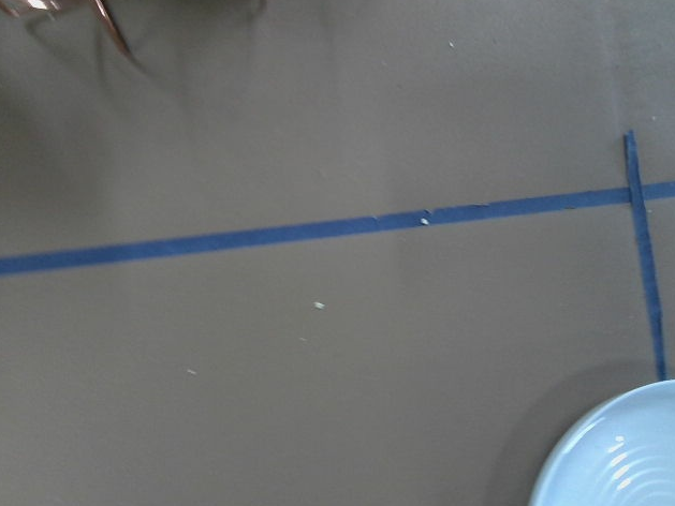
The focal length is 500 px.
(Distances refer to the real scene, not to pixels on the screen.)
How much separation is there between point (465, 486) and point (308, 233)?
17.0 centimetres

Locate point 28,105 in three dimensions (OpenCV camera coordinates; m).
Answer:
(-0.167, -0.080, 0.270)

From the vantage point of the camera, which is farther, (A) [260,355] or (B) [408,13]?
(B) [408,13]

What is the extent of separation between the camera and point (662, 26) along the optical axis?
323 mm

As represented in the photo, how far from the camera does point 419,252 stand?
0.956 feet

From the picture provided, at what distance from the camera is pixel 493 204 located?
0.982 ft

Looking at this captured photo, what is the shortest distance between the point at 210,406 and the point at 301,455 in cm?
5.6

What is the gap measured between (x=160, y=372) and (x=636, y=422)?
0.278m

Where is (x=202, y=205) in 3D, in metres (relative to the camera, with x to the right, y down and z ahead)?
(-0.075, -0.027, 0.278)

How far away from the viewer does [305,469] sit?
27.4 centimetres

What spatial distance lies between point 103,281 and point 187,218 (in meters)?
0.055

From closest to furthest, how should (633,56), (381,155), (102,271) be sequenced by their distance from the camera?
(102,271) → (381,155) → (633,56)

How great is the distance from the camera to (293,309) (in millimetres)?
280

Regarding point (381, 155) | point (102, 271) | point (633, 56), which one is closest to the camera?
point (102, 271)

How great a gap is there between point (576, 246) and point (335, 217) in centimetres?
14.9

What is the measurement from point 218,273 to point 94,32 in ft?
0.495

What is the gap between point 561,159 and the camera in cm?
30.7

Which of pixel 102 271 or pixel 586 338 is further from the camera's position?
pixel 586 338

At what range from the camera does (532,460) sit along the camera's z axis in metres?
0.291

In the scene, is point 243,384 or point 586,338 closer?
point 243,384

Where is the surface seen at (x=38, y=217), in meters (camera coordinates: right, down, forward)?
(-0.160, -0.019, 0.266)

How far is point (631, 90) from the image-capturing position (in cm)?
31.7

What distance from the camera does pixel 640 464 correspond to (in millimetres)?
296
